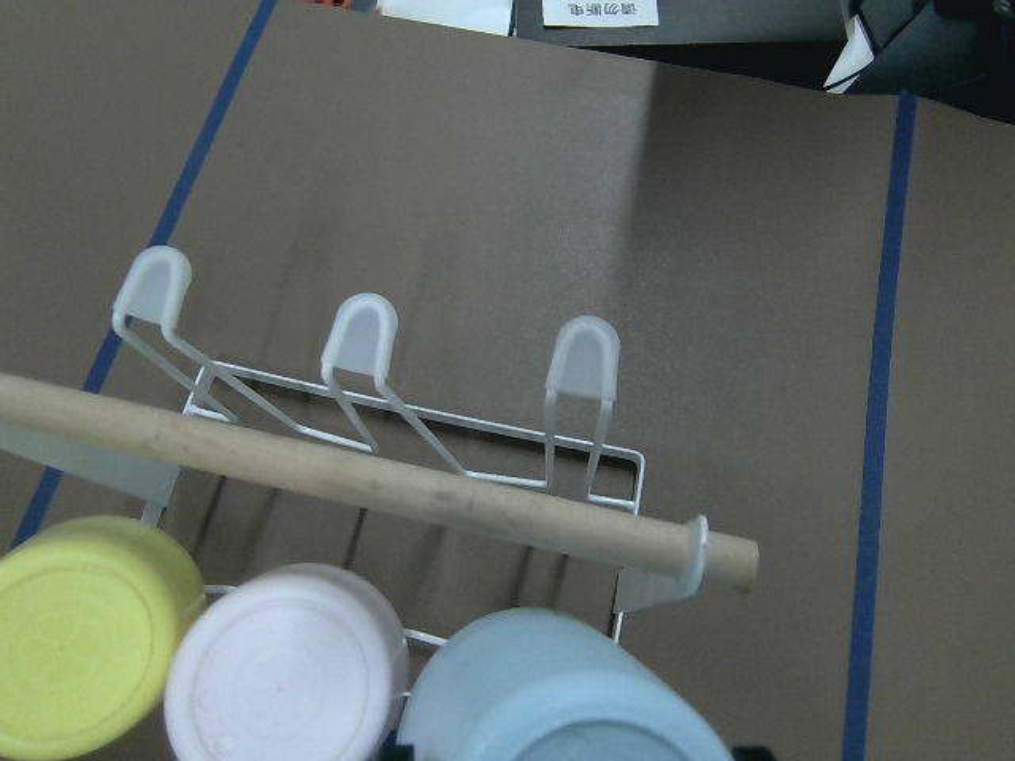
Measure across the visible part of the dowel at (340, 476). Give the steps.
Actual size: about 1.3 cm
Edges: (335, 501), (347, 450)
Apparent size = sqrt((347 - 335)^2 + (501 - 450)^2) = 52 px
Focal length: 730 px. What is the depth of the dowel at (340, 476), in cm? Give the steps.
Distance = focal length * actual size / apparent size = 730 * 1.3 / 52 = 18.2 cm
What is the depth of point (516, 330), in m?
0.393
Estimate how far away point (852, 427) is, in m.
0.373
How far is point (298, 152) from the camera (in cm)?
43.2
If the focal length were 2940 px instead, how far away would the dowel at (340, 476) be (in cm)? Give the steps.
Distance = focal length * actual size / apparent size = 2940 * 1.3 / 52 = 73.5 cm
